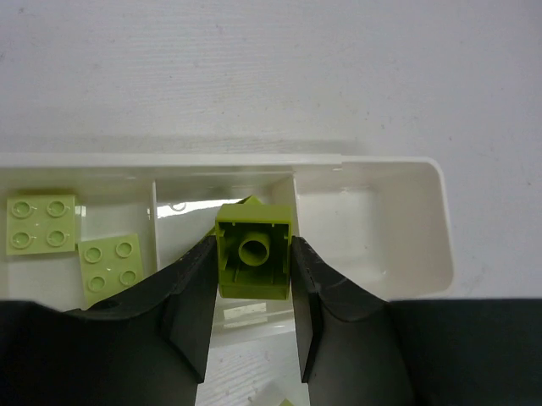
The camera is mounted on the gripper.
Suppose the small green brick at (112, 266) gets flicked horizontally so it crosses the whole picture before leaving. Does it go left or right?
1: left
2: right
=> 2
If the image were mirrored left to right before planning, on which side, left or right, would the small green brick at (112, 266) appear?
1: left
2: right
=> 2
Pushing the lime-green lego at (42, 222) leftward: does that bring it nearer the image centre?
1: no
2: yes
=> 1
